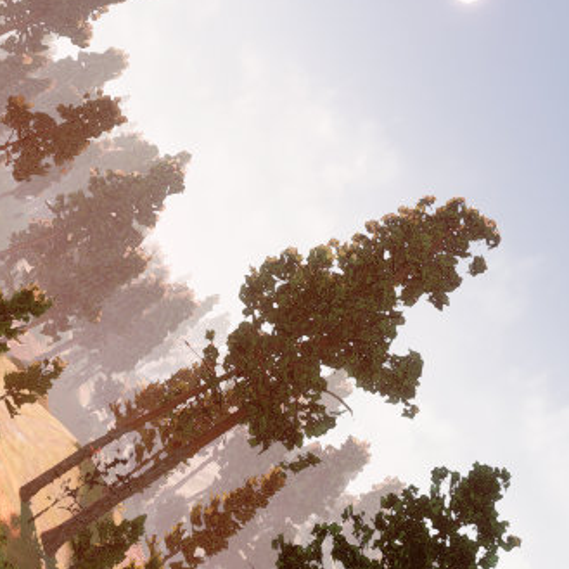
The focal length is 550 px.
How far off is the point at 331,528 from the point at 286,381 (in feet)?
53.0

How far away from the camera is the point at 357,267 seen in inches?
1661

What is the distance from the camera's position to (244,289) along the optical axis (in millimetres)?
44534

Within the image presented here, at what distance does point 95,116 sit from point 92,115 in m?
0.42

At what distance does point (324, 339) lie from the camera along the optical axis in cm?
4456

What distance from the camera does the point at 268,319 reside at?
43.5 m

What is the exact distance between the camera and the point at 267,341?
41.9 meters

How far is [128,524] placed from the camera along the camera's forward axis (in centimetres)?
3512

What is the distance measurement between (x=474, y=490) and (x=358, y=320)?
61.5 feet

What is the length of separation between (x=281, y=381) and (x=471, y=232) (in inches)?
899

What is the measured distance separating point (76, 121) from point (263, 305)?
32029 mm

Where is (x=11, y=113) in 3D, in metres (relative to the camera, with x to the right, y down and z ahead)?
(-28.61, -18.26, 55.96)

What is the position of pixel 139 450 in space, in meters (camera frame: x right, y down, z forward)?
(-13.71, 15.09, 54.95)

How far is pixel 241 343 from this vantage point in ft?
132

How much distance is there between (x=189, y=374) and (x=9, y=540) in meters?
34.3

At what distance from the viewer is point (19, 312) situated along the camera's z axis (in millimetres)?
29712

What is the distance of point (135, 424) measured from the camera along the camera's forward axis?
41463mm

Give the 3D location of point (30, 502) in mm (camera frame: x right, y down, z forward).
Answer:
(-17653, 14671, 40908)

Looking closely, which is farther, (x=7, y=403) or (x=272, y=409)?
(x=7, y=403)
